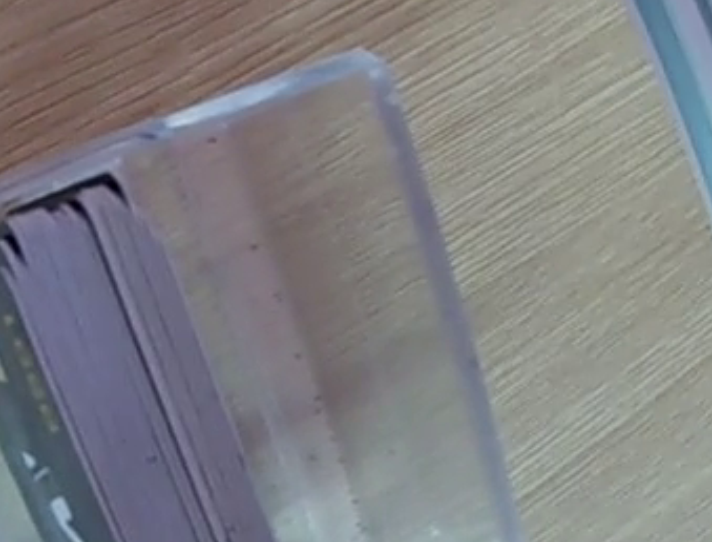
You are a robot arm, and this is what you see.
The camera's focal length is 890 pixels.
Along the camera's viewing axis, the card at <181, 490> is 95 millimeters out.
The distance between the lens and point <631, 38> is 182 millimeters.
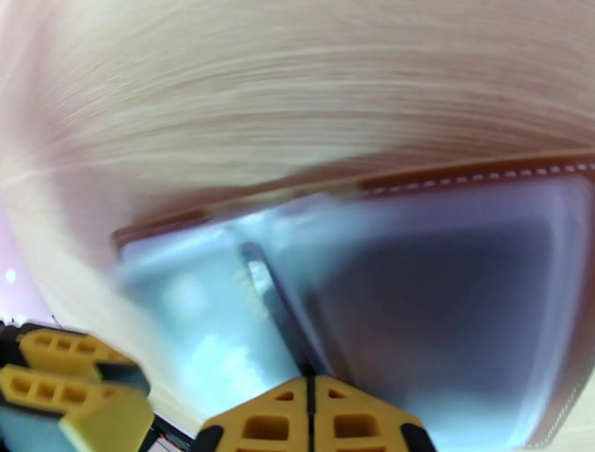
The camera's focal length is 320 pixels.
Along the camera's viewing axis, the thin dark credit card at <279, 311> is 86 millimeters out.
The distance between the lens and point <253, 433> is 66 millimeters.
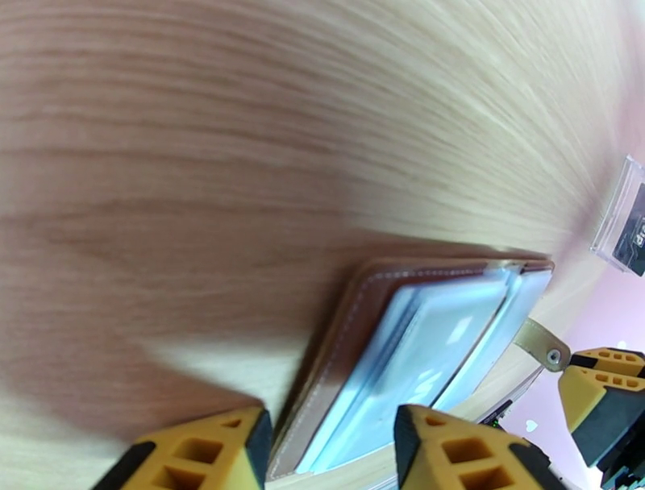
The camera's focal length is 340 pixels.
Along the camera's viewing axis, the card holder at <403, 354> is 89 millimeters out.
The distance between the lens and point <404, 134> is 63 millimeters.
